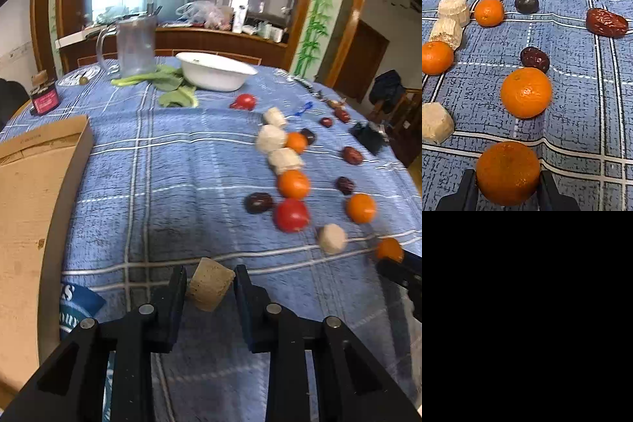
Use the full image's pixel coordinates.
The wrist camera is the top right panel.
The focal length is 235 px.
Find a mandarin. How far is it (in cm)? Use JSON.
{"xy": [508, 173], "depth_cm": 10.8}
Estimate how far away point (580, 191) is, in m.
0.136
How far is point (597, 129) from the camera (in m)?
0.158
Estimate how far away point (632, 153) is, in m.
0.145
